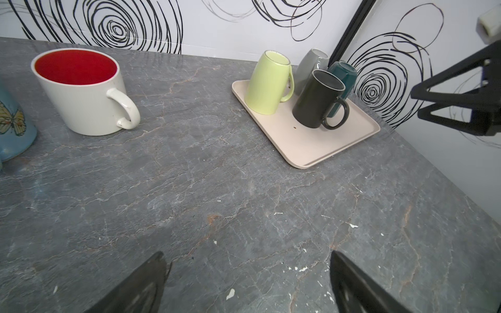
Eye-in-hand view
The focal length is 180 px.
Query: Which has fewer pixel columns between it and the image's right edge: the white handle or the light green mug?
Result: The light green mug
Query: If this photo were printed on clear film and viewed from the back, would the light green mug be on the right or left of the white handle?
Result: Left
